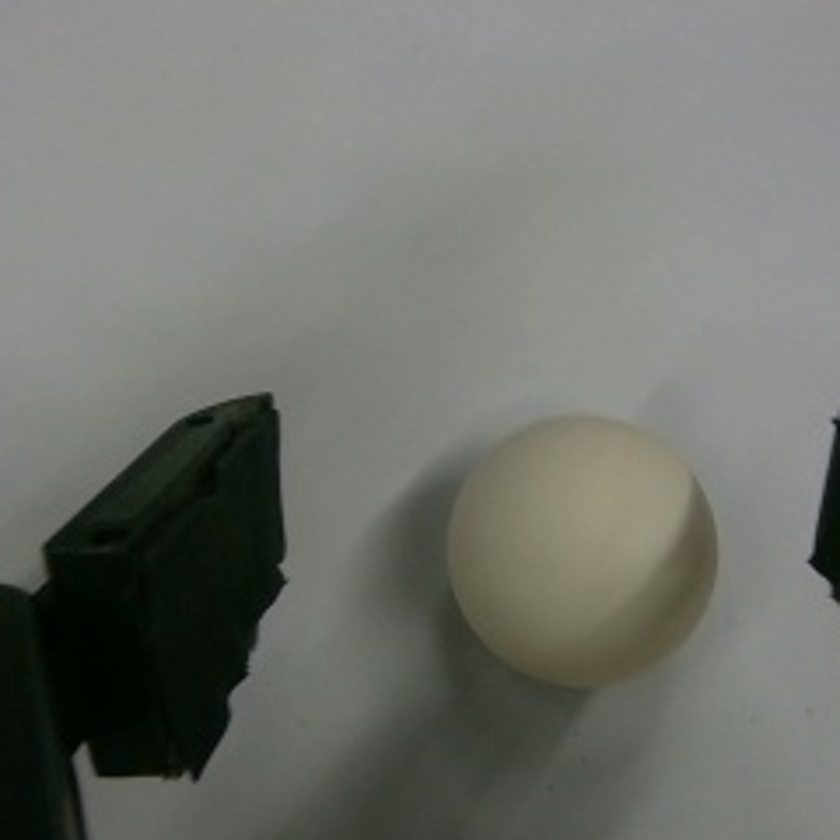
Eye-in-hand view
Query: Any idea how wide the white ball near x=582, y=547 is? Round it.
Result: 4 centimetres.
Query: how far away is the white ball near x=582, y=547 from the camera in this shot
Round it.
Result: 10 centimetres.
